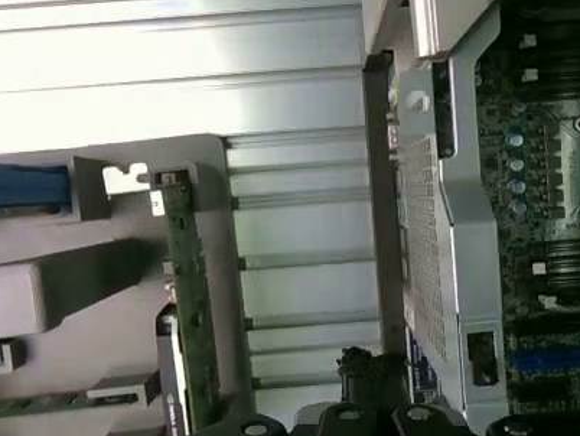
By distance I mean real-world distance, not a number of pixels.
How much distance lies between pixel (462,71) and pixel (183,264), point to point?
Answer: around 175 mm
distance from camera to pixel (9,146)?
Answer: around 385 mm
Of pixel (183,264) and pixel (243,36), which has the smaller depth?
Answer: pixel (183,264)
Could you estimate how much farther pixel (292,2) is from the camera than pixel (462,71)?
Answer: around 153 mm
